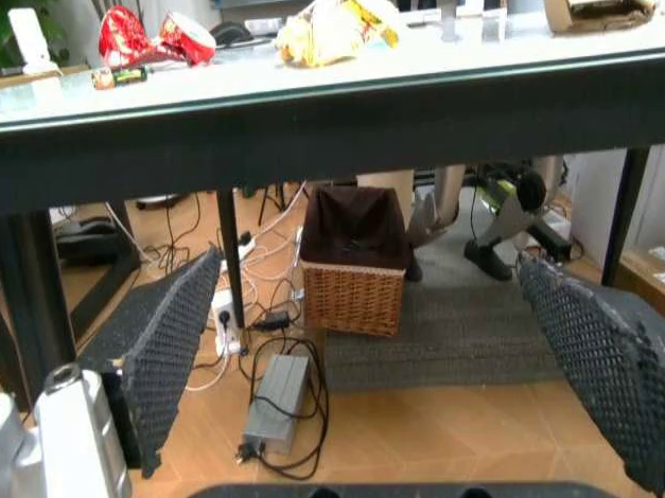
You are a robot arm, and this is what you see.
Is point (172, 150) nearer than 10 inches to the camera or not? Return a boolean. True
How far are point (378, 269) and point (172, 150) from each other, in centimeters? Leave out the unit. 82.2
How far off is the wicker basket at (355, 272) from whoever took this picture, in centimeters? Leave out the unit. 99.8
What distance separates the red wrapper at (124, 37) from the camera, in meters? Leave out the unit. 0.379
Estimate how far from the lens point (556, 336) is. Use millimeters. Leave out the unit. 104
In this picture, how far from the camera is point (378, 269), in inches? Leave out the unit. 39.0
